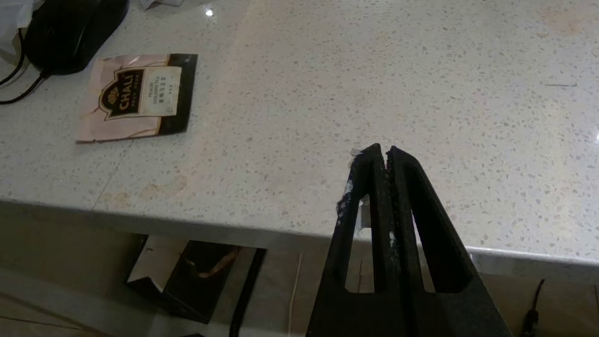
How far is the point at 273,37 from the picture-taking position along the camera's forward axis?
416 millimetres

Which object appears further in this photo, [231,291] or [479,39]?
[231,291]

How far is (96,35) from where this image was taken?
0.44 metres

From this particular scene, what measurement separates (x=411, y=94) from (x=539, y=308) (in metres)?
0.91

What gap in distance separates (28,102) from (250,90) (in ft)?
0.71

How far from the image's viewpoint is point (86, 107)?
0.41 metres

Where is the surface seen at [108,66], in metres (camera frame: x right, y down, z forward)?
(-0.177, -0.095, 0.422)

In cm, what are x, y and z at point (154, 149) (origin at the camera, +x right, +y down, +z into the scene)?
(-11.9, -1.5, 37.1)

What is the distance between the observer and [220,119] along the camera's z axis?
371 millimetres

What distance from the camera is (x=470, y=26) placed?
15.14 inches

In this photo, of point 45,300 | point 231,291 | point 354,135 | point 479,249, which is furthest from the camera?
point 231,291

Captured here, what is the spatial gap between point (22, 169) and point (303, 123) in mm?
242

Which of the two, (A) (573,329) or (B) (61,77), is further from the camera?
(A) (573,329)

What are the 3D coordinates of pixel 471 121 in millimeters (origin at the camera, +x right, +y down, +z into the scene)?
(136, -38, 327)

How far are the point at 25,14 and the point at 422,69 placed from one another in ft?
1.24

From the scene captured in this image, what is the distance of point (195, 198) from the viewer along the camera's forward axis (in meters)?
0.34

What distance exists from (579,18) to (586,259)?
9.42 inches

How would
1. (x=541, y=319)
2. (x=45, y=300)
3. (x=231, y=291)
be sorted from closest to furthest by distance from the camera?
1. (x=45, y=300)
2. (x=541, y=319)
3. (x=231, y=291)

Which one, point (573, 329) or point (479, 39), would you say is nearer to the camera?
point (479, 39)

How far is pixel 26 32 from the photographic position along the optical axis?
46.6 centimetres

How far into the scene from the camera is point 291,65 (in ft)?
1.29

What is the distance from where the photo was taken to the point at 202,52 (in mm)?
419

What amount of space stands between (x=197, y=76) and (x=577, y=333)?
1050 millimetres
